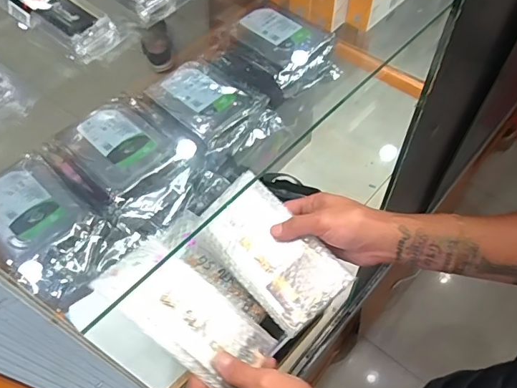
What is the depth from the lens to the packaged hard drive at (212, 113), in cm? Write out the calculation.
Opposite edges: (174, 70), (253, 144)
Real size across the view ≈ 16.2 cm
Size in pixels = sqrt((253 - 174)^2 + (144 - 70)^2) = 108 px
Focal length ≈ 440 px
Distance from the camera = focal length * real size / size in pixels = 440 * 16.2 / 108 = 66.0 cm
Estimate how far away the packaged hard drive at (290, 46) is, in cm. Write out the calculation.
Opposite edges: (237, 25), (324, 69)
Real size across the view ≈ 15.7 cm
Size in pixels = sqrt((324 - 237)^2 + (69 - 25)^2) = 97 px
Distance from the camera = focal length * real size / size in pixels = 440 * 15.7 / 97 = 71.2 cm
